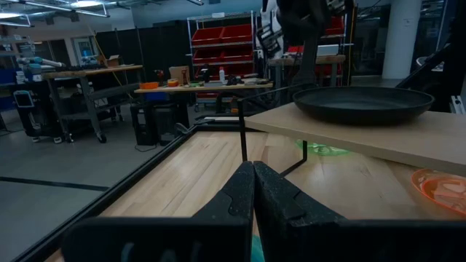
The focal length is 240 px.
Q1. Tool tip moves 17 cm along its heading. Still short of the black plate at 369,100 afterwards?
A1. Yes

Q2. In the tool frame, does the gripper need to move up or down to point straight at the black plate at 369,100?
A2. Down

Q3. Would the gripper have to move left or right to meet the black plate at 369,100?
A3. Right

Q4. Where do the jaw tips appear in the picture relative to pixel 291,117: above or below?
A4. Below

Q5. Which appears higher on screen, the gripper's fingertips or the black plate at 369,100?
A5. The black plate at 369,100

